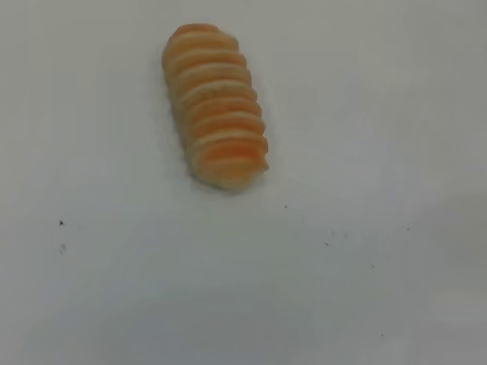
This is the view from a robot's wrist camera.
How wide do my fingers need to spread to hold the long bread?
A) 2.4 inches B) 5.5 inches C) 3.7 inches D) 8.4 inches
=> A) 2.4 inches
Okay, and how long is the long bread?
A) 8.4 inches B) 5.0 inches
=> B) 5.0 inches
